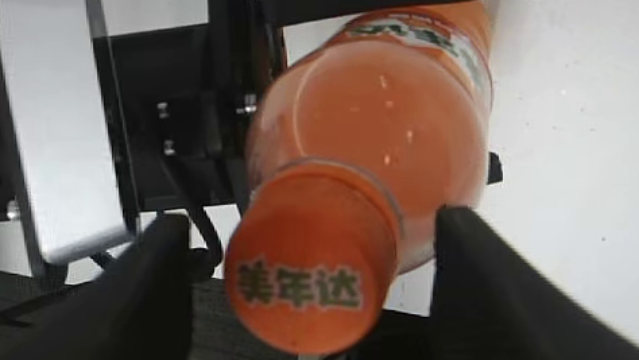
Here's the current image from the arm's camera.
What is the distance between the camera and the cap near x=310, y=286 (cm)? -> Approx. 10.8 cm.
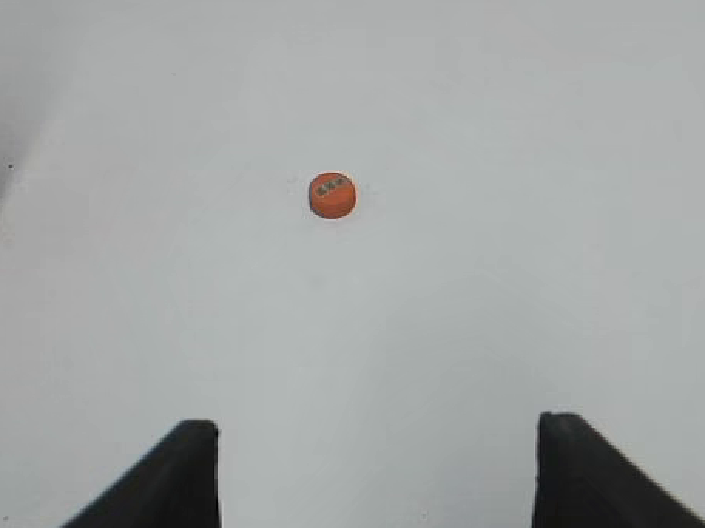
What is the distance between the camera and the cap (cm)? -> Approx. 45.9 cm.
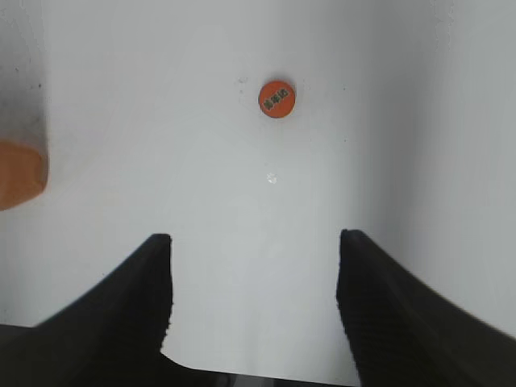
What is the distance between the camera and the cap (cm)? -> Approx. 29.9 cm.
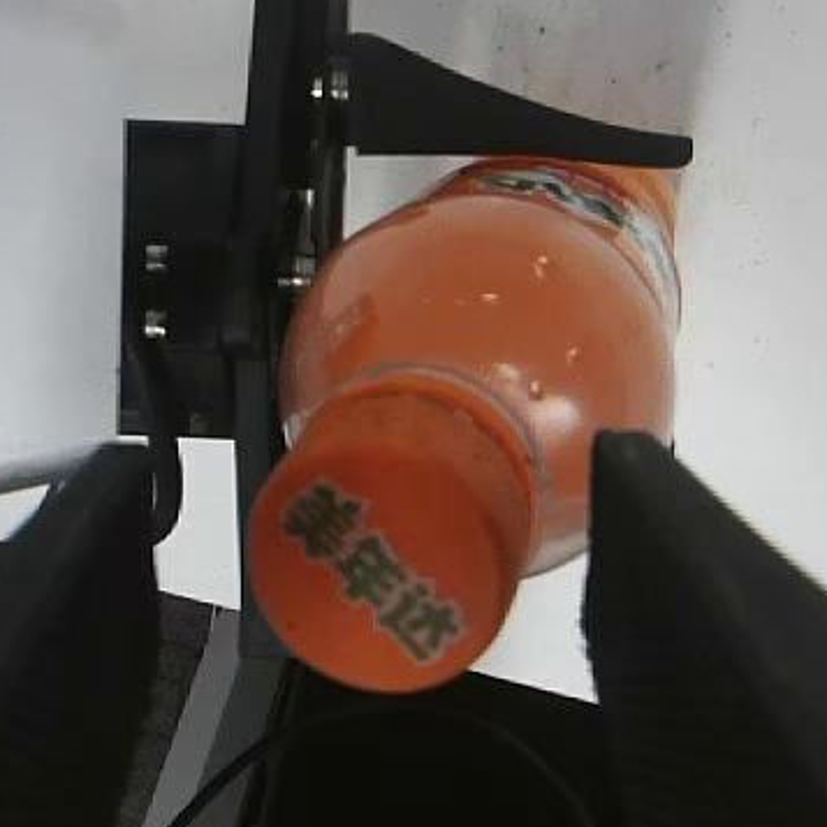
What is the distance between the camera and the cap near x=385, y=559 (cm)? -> Approx. 11.3 cm.
